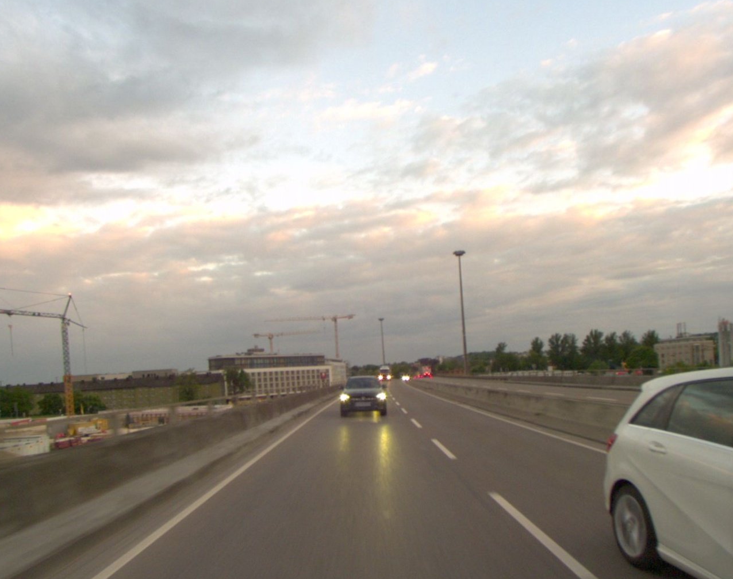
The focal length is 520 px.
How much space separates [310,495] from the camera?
7.12 metres

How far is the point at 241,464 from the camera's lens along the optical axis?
10131mm

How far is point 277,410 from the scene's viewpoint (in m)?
19.1

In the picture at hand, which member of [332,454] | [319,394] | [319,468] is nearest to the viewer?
[319,468]

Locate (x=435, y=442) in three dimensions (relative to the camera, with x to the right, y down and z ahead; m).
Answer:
(1.72, 3.78, 12.60)

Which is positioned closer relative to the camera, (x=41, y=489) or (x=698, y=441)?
(x=698, y=441)

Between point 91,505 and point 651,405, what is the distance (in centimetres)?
605

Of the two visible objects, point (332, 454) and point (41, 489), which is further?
point (332, 454)

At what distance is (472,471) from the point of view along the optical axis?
8.70 metres

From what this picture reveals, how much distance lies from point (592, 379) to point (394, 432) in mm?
25082

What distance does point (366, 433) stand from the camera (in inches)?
586

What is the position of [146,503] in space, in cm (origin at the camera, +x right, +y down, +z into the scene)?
(-282, 270, 624)

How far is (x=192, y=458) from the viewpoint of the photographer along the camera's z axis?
9.49 m

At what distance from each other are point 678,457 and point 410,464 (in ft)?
22.1

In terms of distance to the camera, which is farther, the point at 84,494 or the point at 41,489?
the point at 84,494

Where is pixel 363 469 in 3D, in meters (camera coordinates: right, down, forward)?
(-0.06, 3.28, 9.21)

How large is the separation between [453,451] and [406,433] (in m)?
3.64

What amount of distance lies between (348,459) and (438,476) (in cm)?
255

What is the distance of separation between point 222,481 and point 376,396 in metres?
13.2

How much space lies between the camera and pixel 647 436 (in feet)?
13.3

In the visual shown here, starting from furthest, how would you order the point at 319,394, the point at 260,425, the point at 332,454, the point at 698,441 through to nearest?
the point at 319,394, the point at 260,425, the point at 332,454, the point at 698,441

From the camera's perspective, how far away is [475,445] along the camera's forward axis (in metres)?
12.0

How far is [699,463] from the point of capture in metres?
3.13
